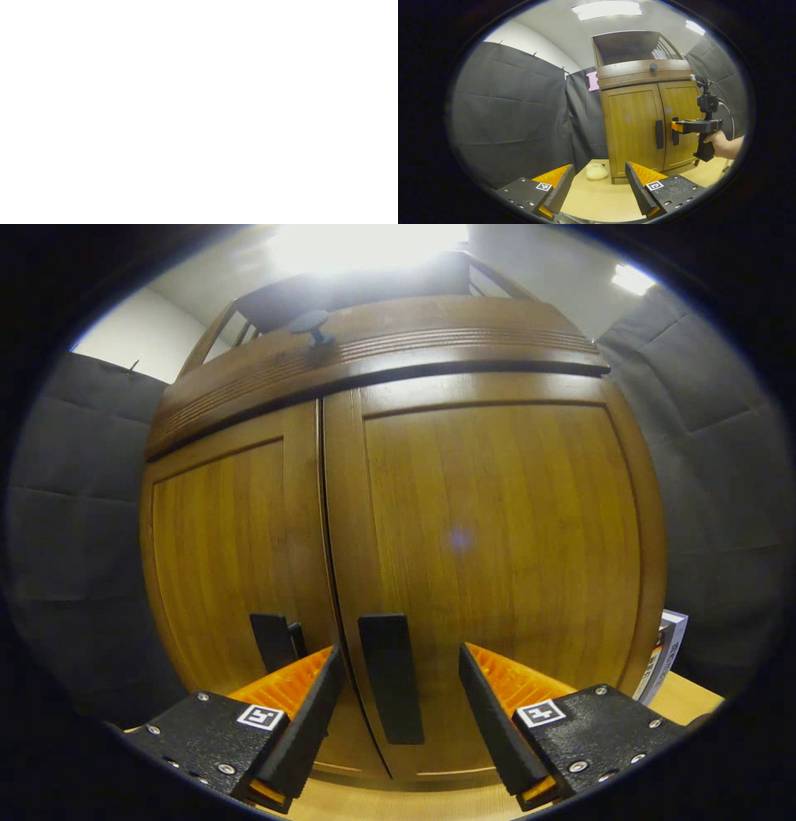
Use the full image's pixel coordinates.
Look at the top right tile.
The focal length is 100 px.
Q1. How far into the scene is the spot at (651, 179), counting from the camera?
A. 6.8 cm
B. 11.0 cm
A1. A

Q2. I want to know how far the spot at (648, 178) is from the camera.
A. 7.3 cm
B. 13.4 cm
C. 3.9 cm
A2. A

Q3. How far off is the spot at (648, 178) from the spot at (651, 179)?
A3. 0.5 cm

